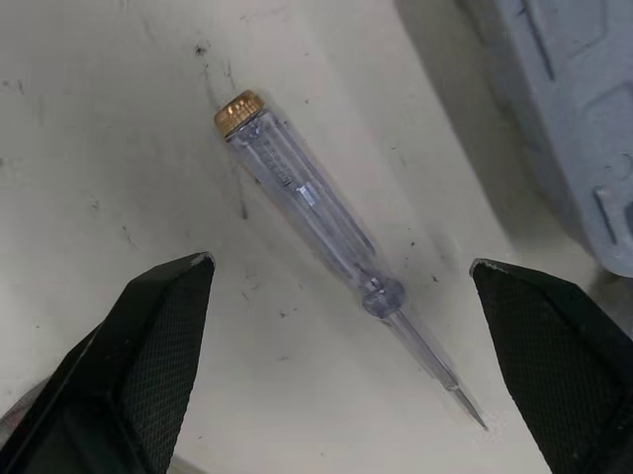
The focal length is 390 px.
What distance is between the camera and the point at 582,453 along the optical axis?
6.3 centimetres

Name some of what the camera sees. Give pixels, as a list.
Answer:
- clear screwdriver [306, 198]

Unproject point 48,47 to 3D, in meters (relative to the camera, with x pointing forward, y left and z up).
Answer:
(0.089, 0.062, 0.045)

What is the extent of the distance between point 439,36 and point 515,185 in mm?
42

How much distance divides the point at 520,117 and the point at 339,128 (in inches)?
1.61

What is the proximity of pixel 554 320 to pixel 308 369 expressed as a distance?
7.7cm

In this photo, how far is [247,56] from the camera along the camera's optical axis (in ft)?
0.299

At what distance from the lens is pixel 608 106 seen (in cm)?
8.4

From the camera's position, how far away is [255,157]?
3.91 inches

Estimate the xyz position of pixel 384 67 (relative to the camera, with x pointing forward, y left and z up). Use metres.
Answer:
(0.091, -0.016, 0.041)

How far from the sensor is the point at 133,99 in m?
0.094

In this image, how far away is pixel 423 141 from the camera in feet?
0.319

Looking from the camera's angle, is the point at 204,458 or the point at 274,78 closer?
the point at 274,78

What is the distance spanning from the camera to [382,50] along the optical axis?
0.089 meters

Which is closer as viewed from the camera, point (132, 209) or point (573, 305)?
point (573, 305)

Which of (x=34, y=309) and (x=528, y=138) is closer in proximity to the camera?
(x=528, y=138)

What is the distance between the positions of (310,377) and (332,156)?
0.072 meters

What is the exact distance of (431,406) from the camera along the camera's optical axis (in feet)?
0.429
